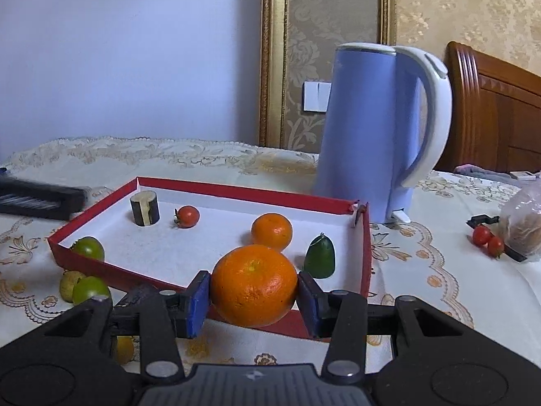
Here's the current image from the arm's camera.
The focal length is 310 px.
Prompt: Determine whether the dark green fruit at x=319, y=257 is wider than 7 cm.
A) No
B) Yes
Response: A

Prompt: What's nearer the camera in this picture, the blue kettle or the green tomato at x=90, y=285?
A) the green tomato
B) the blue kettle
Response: A

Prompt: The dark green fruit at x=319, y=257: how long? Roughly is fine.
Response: 4 cm

